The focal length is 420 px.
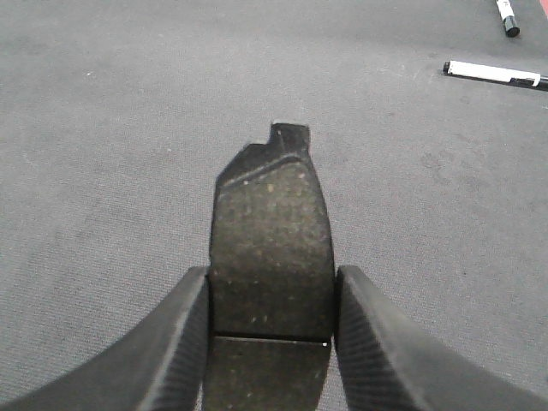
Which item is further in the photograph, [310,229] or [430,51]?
[430,51]

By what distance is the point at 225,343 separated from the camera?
0.378 ft

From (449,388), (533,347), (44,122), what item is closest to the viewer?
(449,388)

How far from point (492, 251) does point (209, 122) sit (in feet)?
1.047

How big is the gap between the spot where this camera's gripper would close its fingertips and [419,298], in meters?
0.266

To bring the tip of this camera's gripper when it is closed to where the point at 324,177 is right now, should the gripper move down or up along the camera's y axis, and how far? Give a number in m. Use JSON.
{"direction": "up", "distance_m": 0.044}

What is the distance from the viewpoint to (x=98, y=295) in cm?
34.3

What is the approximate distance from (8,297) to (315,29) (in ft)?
1.698

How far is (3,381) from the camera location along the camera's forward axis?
299 mm

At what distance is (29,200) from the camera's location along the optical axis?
0.405 m

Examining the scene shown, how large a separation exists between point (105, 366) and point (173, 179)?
367 mm

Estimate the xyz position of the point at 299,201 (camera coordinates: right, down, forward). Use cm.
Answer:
(0.7, 0.3, 11.8)

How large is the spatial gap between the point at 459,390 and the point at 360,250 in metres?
0.320

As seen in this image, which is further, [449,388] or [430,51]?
[430,51]

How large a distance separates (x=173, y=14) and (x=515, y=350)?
61.0 centimetres

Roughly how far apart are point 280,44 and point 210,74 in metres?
0.122

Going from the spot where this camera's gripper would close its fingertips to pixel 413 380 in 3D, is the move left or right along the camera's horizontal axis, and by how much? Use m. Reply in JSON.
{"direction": "right", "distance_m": 0.022}

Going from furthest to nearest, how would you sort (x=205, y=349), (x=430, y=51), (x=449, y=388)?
(x=430, y=51)
(x=205, y=349)
(x=449, y=388)

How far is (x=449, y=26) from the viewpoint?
650 millimetres

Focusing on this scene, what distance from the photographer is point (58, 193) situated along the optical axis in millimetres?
412

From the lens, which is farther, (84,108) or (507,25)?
(507,25)

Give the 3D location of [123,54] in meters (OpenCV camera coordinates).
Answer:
(-0.203, -0.185, 0.576)

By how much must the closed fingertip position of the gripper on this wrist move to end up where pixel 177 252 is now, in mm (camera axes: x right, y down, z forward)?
(-85, 23, 251)

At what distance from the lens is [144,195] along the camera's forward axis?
16.25 inches

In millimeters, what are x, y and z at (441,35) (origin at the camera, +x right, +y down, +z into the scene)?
(247, -231, 633)

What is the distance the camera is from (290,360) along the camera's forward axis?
11.7 centimetres

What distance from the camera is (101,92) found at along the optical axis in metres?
0.517
